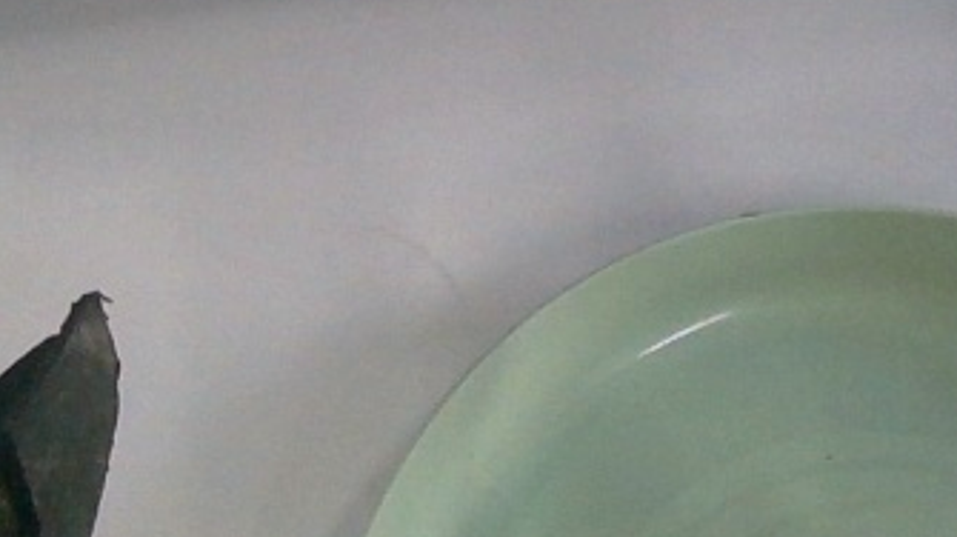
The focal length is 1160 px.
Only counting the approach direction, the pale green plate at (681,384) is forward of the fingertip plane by 0.077 m.
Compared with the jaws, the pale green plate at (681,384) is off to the right.
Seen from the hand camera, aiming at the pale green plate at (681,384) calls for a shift down.
